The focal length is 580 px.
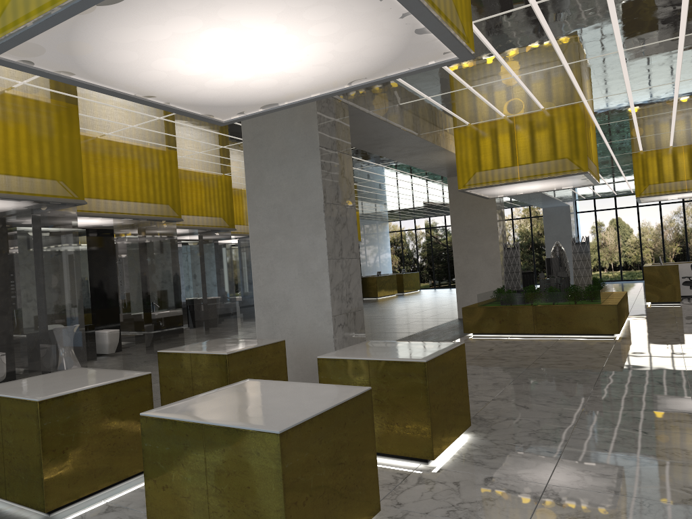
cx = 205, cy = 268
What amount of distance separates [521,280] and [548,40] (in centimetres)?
949

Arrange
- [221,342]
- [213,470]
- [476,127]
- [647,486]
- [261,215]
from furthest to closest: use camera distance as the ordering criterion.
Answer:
[476,127] → [261,215] → [221,342] → [647,486] → [213,470]

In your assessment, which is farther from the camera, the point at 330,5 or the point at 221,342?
the point at 221,342

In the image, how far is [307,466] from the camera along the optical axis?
4006 mm

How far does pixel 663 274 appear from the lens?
21.8 meters

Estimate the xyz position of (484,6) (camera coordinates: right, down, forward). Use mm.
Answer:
(4128, -3861, 8504)

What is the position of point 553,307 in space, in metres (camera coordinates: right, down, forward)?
(9.13, 1.04, 15.13)

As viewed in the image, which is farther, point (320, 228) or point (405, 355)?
point (320, 228)

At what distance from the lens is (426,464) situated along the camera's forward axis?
246 inches

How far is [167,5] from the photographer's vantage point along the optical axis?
162 inches

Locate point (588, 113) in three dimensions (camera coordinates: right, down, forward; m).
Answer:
(10.20, -4.11, 15.36)

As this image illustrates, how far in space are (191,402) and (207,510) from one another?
0.92m

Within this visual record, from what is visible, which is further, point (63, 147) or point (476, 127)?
point (476, 127)

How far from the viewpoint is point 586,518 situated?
4737mm

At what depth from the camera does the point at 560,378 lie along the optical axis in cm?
1016

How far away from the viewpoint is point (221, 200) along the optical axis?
20.9m

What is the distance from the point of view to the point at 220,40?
4.81 metres

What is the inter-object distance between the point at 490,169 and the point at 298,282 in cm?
849

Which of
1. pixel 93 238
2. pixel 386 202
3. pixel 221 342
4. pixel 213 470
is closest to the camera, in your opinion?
pixel 213 470

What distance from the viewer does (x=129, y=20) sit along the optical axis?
4.33m

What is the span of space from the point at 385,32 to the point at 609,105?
13.4 m

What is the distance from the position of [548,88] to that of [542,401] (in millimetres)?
7825

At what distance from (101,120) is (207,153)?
4.82 metres
